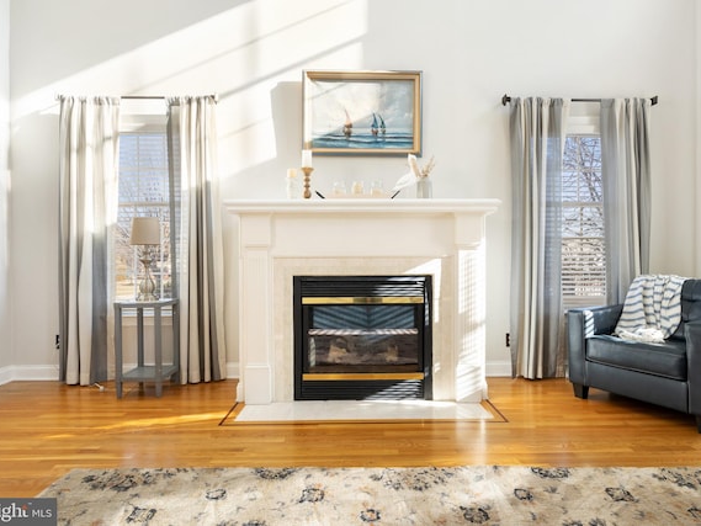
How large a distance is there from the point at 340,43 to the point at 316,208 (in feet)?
5.49

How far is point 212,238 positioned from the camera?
3793mm

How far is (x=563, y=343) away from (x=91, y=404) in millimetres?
3770

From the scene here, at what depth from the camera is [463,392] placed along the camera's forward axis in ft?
10.5

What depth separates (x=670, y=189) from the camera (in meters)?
3.90

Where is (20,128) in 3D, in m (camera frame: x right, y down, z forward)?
(-2.82, -1.15, 3.91)

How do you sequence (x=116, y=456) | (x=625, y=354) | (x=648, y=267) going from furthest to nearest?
(x=648, y=267)
(x=625, y=354)
(x=116, y=456)

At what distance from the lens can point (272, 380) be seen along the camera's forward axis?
128 inches

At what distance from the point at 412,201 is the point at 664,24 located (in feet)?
9.84

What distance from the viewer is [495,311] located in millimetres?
3900

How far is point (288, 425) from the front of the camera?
2.81 m

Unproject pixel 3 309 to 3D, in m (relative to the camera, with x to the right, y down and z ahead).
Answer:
(-2.92, 0.39, 3.85)

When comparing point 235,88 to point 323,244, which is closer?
point 323,244

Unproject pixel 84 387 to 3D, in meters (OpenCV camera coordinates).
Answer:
(-2.18, 1.02, 3.74)

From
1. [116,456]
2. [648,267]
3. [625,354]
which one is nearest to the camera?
[116,456]

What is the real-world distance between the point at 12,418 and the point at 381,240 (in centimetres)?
273

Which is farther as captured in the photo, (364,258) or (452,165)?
(452,165)

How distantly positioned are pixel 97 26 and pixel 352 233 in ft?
9.54

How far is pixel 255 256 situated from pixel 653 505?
262cm

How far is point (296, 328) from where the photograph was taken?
3282 mm

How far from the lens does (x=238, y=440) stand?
2.60 m

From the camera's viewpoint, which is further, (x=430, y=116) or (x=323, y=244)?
(x=430, y=116)

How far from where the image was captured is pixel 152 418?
9.83 ft
